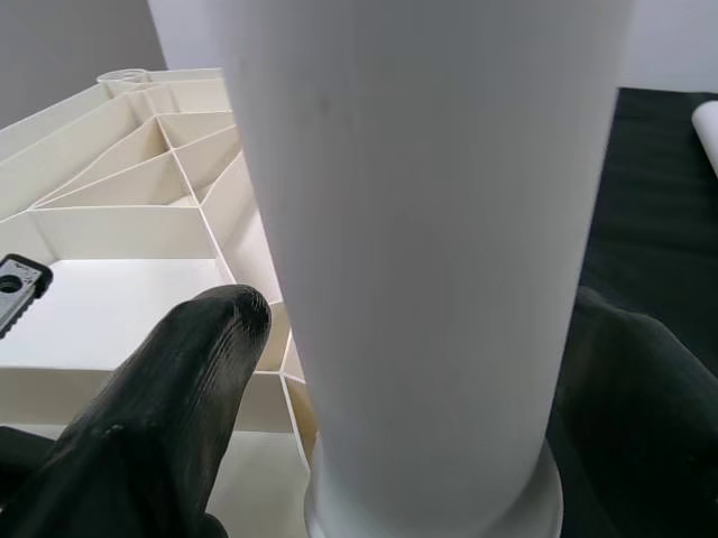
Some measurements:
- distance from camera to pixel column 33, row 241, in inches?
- About 9.4in.
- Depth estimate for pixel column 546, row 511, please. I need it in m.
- About 0.074m.
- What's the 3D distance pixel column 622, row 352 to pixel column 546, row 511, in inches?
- About 1.1in.
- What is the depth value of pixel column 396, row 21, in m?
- About 0.036m.
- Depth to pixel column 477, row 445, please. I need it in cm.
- About 5.9cm.
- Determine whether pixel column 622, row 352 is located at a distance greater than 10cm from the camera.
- Nope.
